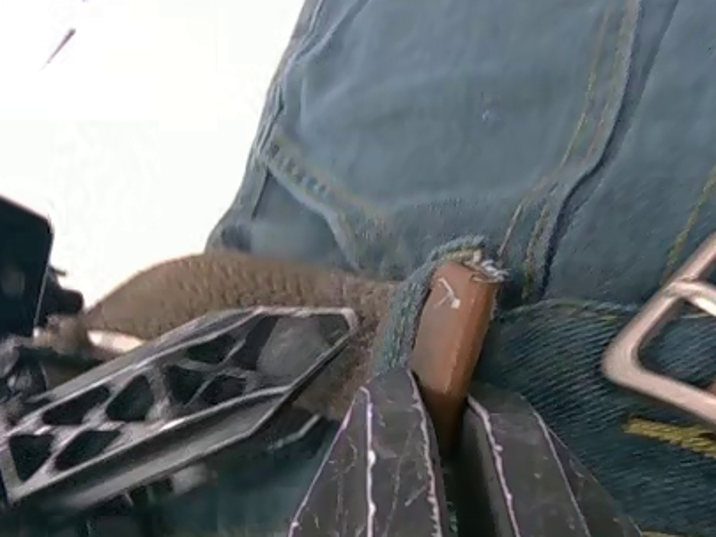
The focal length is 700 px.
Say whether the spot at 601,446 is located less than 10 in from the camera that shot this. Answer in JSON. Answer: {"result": true}
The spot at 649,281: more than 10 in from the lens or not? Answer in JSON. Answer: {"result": false}
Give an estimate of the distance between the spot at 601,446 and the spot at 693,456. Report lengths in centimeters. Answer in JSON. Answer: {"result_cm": 1.4}
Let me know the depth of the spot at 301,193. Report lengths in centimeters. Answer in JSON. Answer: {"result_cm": 23.1}
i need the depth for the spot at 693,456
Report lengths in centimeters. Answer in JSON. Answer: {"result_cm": 9.9}
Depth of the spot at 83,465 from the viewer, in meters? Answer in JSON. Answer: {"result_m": 0.131}
